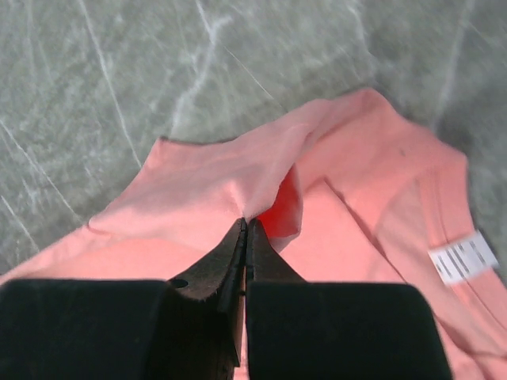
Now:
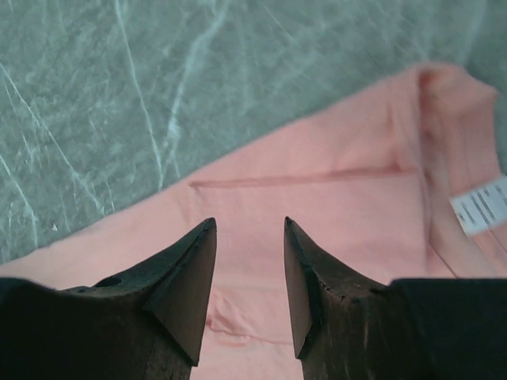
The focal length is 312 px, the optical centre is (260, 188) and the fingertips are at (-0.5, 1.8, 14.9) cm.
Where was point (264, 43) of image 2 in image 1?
[247, 102]
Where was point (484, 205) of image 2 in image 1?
[459, 259]
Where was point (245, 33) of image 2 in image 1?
[227, 92]
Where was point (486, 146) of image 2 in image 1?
[459, 205]
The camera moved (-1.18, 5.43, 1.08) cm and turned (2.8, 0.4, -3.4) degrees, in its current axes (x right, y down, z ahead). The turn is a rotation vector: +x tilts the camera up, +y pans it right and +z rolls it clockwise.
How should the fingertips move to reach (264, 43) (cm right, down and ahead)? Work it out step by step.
Same point in image 1: (247, 102)
Lens distortion: small
With the camera's turn undone = (247, 102) rotated by (-2.8, -0.4, 3.4) degrees = (250, 117)
Shift in y = 117 - 43 = 74 px
Pixels from centre = 117 - 188 = -71 px
Depth = (focal length * move down - pixels from centre * move ahead) / shift = (312 * 5.43 - (-71) * 1.08) / 74 = (1694.16 - (-76.68)) / 74 = 1770.84 / 74 = 23.9 cm
Right of the camera = (x - centre x) * depth / focal length = (264 - 260) * 23.9 / 312 = 0.3 cm
Down from the camera = (y - centre y) * depth / focal length = (43 - 188) * 23.9 / 312 = -11.1 cm
From the fingertips = (right, down, depth) - fingertips = (0.3, -11.1, 23.9) - (-0.5, 1.8, 14.9) = (0.8, -12.9, 9.0) cm
Would closing now pinch that exact spot? no
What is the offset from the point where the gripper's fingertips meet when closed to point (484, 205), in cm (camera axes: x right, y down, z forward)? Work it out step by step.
Same point in image 1: (459, 259)
Lens distortion: small
With the camera's turn undone = (459, 259) rotated by (-2.8, -0.4, 3.4) degrees = (454, 287)
Shift in y = 287 - 205 = 82 px
Pixels from centre = 287 - 188 = 99 px
Depth = (focal length * move down - pixels from centre * move ahead) / shift = (312 * 5.43 - 99 * 1.08) / 82 = (1694.16 - 106.92) / 82 = 1587.24 / 82 = 19.4 cm
Right of the camera ~ 14.2 cm
Down from the camera ~ 1.1 cm
From the fingertips = (right, down, depth) - fingertips = (14.2, 1.1, 19.4) - (-0.5, 1.8, 14.9) = (14.7, -0.7, 4.5) cm
Would closing now pinch that exact spot? no
